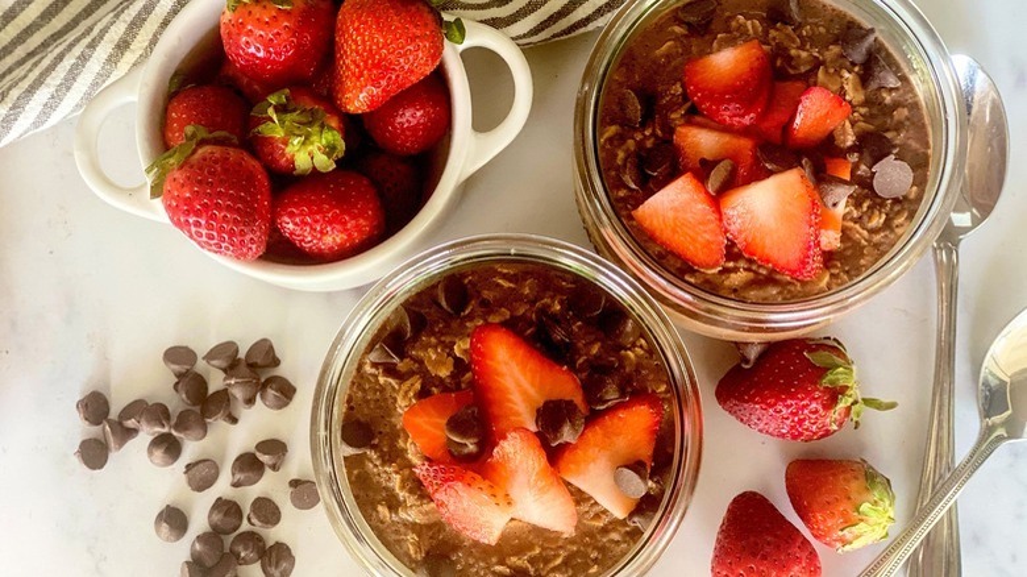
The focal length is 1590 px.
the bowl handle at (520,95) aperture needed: 23 millimetres
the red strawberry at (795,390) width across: 28 millimetres
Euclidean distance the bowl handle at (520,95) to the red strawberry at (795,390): 111 millimetres
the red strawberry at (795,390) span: 49 millimetres
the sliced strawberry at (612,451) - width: 19 millimetres
